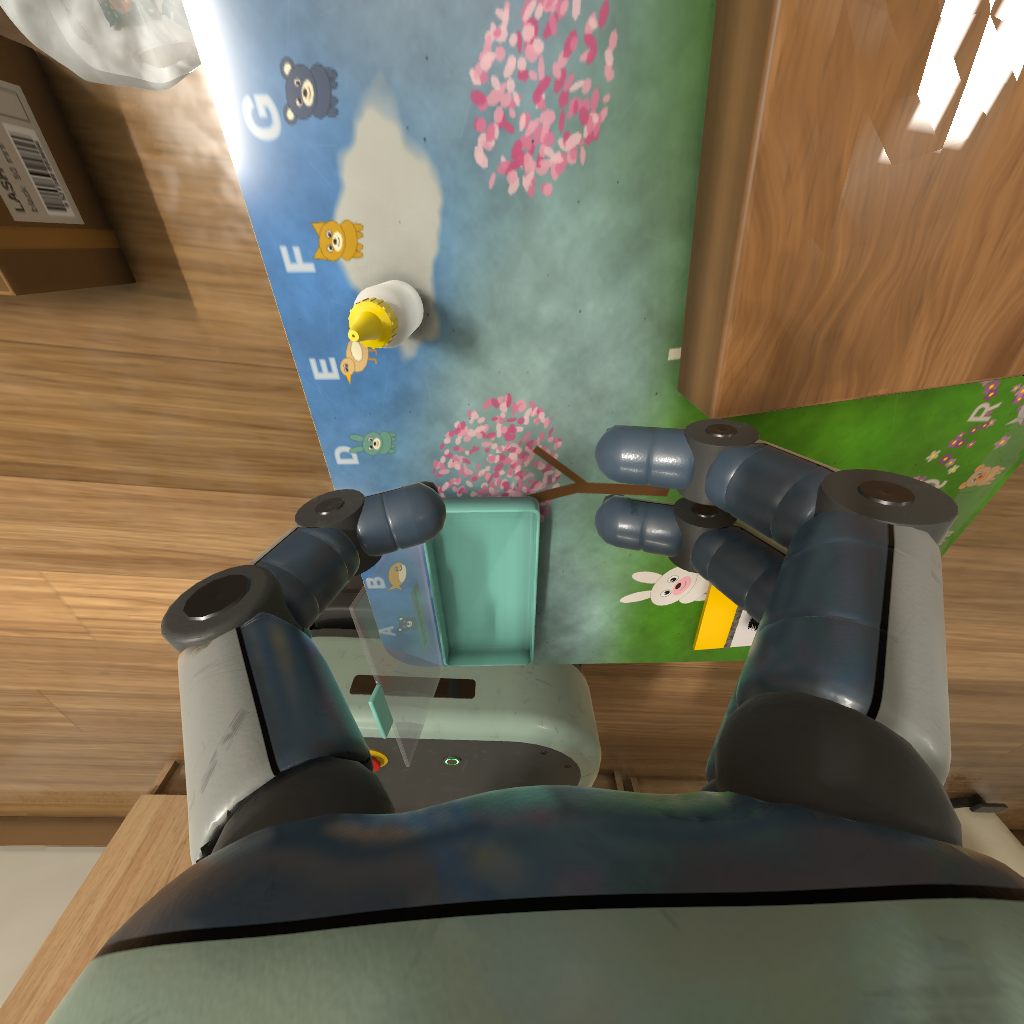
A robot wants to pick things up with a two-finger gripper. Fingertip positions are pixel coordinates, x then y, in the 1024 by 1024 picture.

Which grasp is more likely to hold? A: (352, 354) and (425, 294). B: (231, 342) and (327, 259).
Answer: A

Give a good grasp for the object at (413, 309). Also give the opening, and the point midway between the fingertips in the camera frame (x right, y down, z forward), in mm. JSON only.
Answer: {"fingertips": [[344, 342], [421, 292]], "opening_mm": 36, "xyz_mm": [-49, -73, 144]}

